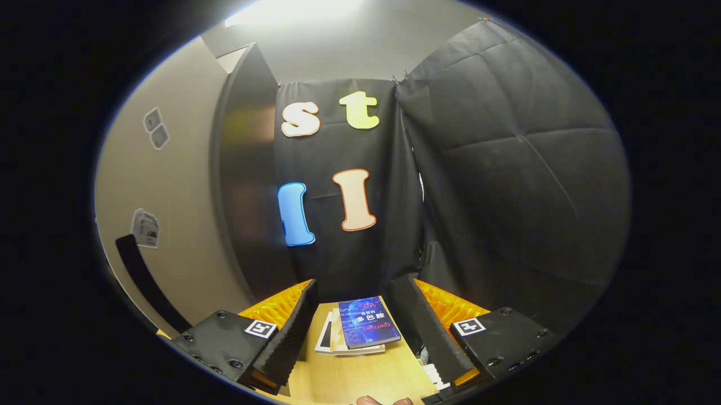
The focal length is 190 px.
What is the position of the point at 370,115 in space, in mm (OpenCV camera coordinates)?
(45, -536, 835)

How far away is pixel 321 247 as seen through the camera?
79.4cm

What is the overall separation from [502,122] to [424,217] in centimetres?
60.2

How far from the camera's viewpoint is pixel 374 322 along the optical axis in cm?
48.1

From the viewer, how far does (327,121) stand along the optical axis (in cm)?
78.1

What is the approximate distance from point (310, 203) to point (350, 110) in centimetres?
56.6

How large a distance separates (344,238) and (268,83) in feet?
2.52

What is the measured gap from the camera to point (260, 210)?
395 millimetres

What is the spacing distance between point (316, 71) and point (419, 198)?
1.02m

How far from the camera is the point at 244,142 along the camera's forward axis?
0.998 ft

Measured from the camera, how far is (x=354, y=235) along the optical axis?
82.9 cm

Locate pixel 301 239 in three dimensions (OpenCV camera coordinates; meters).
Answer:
(-0.261, 0.157, 0.738)

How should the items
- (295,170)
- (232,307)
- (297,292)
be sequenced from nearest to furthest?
(297,292) → (232,307) → (295,170)

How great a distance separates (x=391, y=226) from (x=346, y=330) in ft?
1.86

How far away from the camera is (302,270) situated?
775 millimetres

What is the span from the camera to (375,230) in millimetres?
853

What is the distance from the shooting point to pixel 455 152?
0.57m

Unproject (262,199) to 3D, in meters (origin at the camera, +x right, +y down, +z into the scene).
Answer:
(-0.252, -0.020, 0.415)

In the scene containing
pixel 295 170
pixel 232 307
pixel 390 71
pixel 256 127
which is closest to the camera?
pixel 232 307

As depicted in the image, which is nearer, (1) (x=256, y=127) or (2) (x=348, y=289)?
(1) (x=256, y=127)

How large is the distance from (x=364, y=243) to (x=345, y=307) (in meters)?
0.35

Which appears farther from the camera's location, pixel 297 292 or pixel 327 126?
pixel 327 126
